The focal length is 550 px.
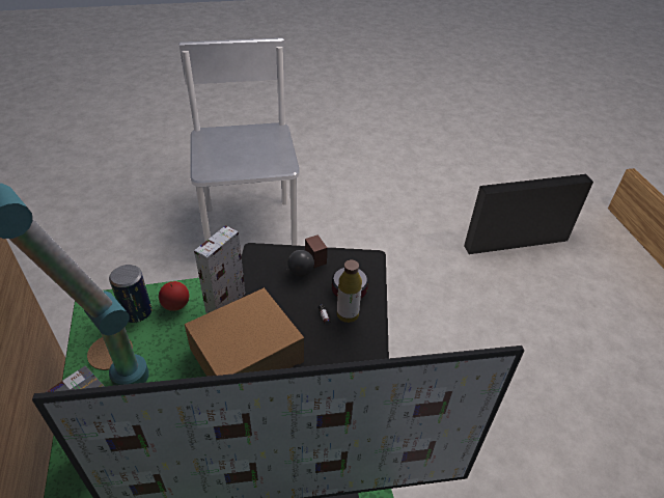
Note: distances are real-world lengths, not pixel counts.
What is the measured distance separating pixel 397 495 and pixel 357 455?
1122 millimetres

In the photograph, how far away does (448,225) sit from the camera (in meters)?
2.734

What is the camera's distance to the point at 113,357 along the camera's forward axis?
1.025 m

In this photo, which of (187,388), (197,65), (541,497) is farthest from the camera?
(197,65)

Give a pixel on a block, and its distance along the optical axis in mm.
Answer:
(316, 250), 1313 mm

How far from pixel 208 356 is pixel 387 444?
1.433 ft

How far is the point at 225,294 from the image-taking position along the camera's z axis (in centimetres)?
120.2

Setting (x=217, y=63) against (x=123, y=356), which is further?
(x=217, y=63)

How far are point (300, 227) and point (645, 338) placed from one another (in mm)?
1578

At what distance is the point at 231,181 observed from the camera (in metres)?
2.190

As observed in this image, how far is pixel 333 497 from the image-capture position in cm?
93.4

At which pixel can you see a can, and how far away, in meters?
[131, 292], 1.141 meters

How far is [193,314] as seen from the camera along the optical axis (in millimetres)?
1230

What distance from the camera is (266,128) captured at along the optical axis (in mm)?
2479

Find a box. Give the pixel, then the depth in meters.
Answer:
(220,269), 1.145 meters

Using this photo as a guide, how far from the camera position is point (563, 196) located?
8.044ft

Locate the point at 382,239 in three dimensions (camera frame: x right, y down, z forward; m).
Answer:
(0.243, -0.048, 2.644)

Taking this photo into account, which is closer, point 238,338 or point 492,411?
point 492,411

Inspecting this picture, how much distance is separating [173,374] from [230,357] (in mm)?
153

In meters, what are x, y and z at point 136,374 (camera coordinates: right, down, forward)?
(-0.382, 0.244, 1.071)
